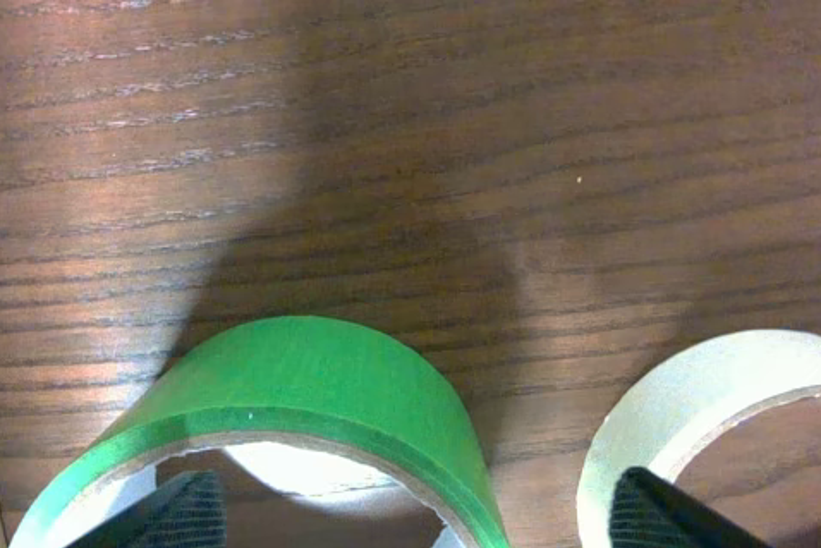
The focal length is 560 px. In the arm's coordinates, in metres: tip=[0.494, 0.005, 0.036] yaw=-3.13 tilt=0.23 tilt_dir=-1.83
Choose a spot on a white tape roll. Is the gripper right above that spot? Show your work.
White tape roll: pixel (753, 370)
Going straight down, the gripper lands at: (412, 511)
Offset right in the image ≈ 0.078 m
Offset up in the image ≈ 0.014 m
Image right, in the arm's axes = (cos(yaw), sin(yaw)) = (cos(-3.13), sin(-3.13)) = (-1.000, -0.012)
Image up, in the arm's axes = (-sin(yaw), cos(yaw)) = (0.012, -1.000)
Move = offset right * image right + offset up * image up = 0.078 * (-1.000, -0.012) + 0.014 * (0.012, -1.000) = (-0.078, -0.015) m
Target = tip + move = (0.494, 0.005) + (-0.078, -0.015) = (0.416, -0.010) m
Length of the move = sqrt((-0.078)^2 + (-0.015)^2) = 0.079 m
Lined up (within 0.02 m)? 0.079 >= 0.02, so no
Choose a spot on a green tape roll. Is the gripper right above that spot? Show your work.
Green tape roll: pixel (306, 383)
Going straight down, the gripper lands at: (412, 511)
Offset right in the image ≈ -0.018 m
Offset up in the image ≈ 0.021 m
Image right, in the arm's axes = (cos(yaw), sin(yaw)) = (cos(-3.13), sin(-3.13)) = (-1.000, -0.012)
Image up, in the arm's axes = (-sin(yaw), cos(yaw)) = (0.012, -1.000)
Move = offset right * image right + offset up * image up = -0.018 * (-1.000, -0.012) + 0.021 * (0.012, -1.000) = (0.018, -0.021) m
Target = tip + move = (0.494, 0.005) + (0.018, -0.021) = (0.512, -0.016) m
Length of the move = sqrt(0.018^2 + (-0.021)^2) = 0.028 m
Lined up (within 0.02 m)? 0.028 >= 0.02, so no
